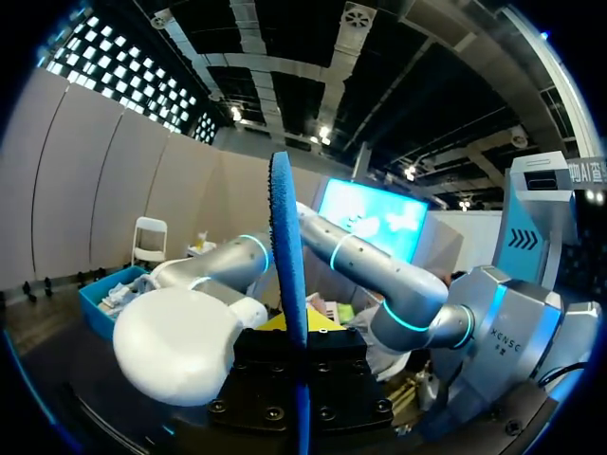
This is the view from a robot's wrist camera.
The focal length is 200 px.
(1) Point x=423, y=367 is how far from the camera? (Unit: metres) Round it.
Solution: 1.75 metres
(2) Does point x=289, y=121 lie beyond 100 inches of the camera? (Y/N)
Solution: Y
